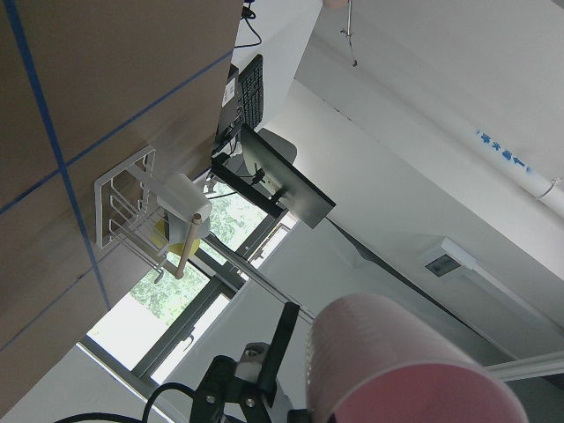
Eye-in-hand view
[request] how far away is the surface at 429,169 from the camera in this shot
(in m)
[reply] 2.355
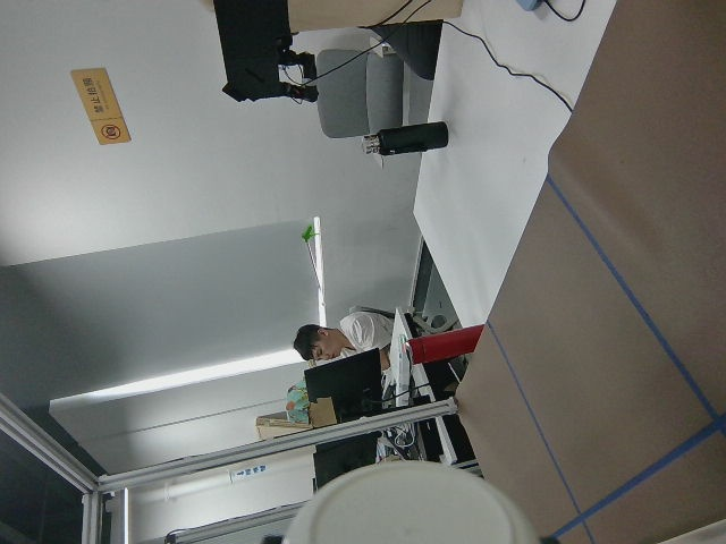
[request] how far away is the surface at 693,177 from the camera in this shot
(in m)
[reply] 0.528
